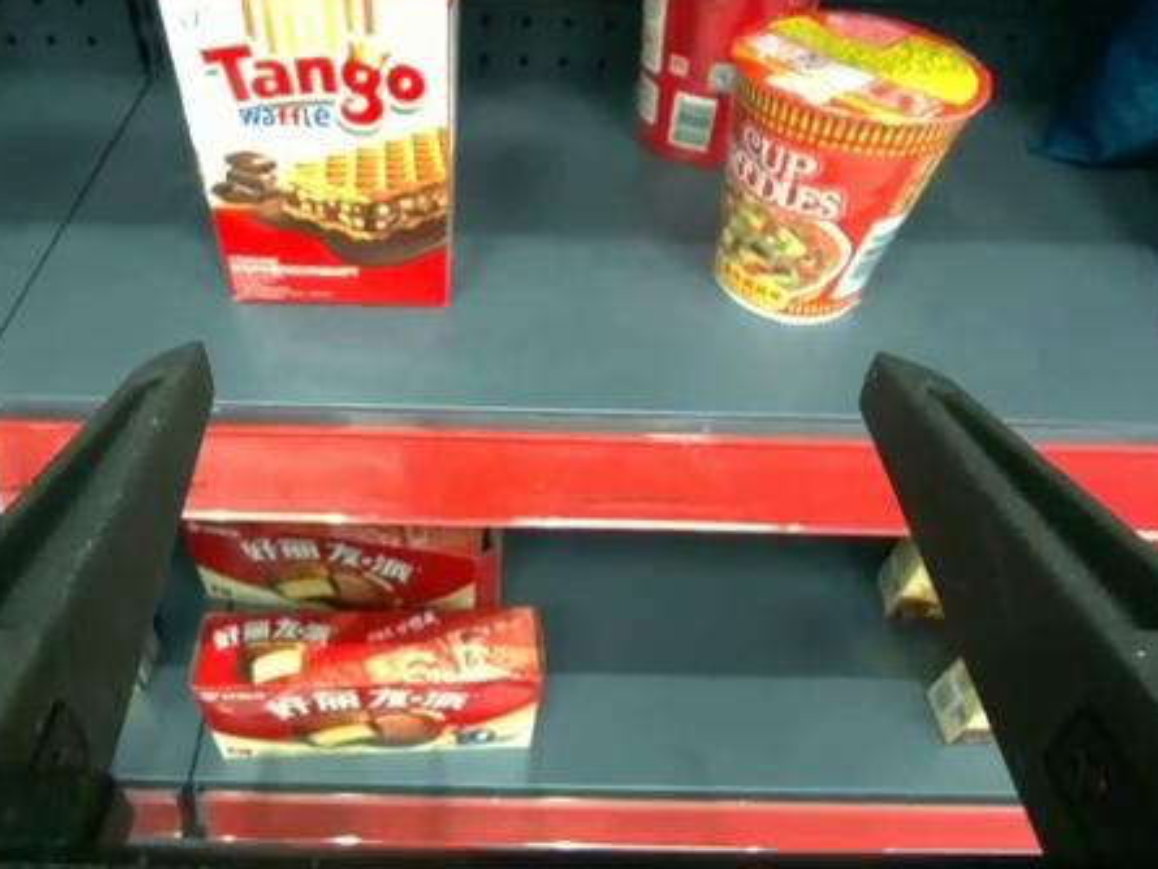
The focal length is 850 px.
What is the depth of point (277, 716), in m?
0.60
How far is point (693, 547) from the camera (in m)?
0.80
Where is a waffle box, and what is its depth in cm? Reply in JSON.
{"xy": [310, 24], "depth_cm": 29.6}
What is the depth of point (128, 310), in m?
0.37
